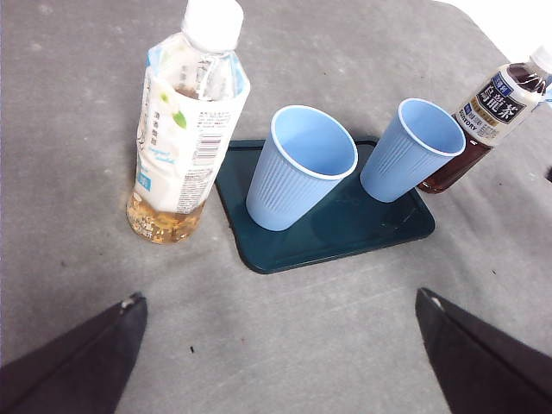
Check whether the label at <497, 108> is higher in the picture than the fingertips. yes
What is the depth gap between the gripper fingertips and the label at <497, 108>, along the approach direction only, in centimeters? 34.1 centimeters
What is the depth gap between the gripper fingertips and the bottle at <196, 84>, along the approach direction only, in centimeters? 13.4 centimeters
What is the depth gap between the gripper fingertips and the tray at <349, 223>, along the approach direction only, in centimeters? 31.3 centimeters
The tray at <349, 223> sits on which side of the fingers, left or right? right
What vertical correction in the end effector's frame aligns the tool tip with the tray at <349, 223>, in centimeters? down by 10.5 centimeters
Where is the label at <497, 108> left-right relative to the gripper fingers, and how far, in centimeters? right by 23.6 centimeters
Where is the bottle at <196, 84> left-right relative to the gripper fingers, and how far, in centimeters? left by 5.1 centimeters
